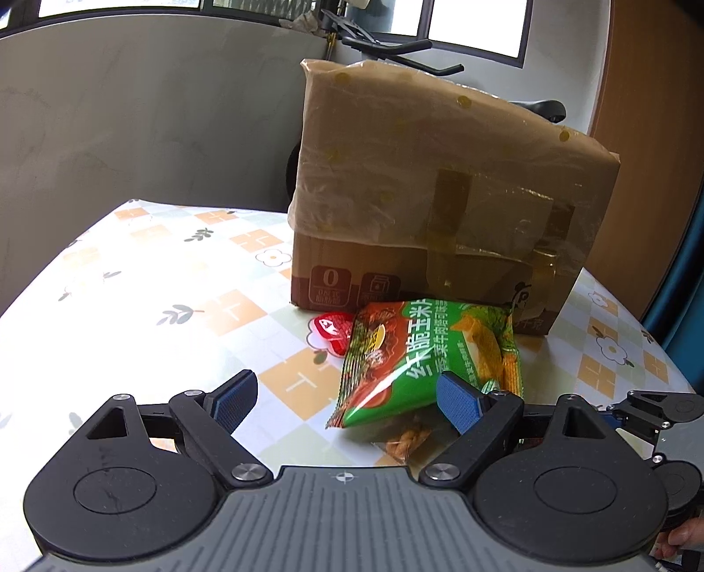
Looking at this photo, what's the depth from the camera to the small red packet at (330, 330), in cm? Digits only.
26.7
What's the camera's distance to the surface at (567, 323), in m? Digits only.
0.348
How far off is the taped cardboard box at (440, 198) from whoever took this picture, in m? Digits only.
0.228
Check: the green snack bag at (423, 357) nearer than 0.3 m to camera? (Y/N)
Y
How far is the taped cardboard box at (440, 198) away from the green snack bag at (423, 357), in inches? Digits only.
4.6
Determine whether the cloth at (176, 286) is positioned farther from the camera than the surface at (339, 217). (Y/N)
Y
